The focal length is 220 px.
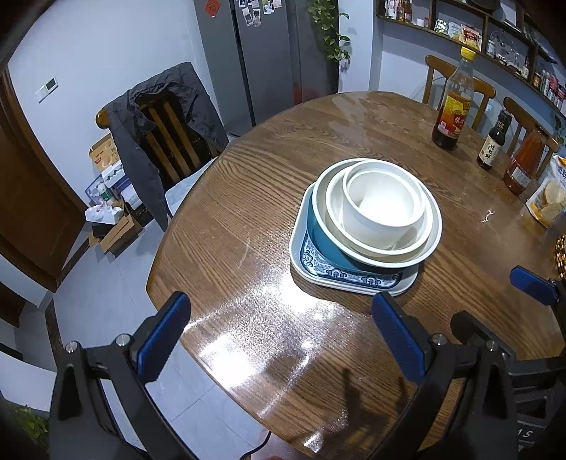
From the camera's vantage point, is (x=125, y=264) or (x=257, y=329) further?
(x=125, y=264)

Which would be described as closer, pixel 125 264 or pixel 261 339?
pixel 261 339

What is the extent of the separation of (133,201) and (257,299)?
1.362m

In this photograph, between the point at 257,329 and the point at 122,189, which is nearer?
the point at 257,329

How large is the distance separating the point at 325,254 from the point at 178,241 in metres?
0.199

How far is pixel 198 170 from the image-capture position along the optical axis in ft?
3.025

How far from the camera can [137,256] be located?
1169mm

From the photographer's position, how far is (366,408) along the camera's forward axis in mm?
150

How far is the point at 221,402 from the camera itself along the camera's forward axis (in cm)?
70.3

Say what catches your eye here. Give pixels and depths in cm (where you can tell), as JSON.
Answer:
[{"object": "small white bowl", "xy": [384, 209], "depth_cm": 22.5}, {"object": "wider white bowl", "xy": [336, 212], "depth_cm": 20.0}, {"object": "round wooden table", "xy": [247, 219], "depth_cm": 29.1}, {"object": "teal bowl", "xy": [320, 241]}, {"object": "dark jacket", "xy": [133, 150], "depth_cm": 61.1}]

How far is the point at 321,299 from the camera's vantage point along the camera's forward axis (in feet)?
0.728

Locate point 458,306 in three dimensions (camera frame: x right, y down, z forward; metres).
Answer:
(0.215, 0.093, 0.191)

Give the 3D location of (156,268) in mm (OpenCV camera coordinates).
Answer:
(-175, 51, 259)

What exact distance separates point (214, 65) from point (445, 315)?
6.160 ft

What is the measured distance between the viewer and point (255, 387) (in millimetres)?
174

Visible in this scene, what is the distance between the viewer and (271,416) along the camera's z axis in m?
0.155

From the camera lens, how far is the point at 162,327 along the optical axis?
7.5 cm

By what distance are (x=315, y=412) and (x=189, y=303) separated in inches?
6.58
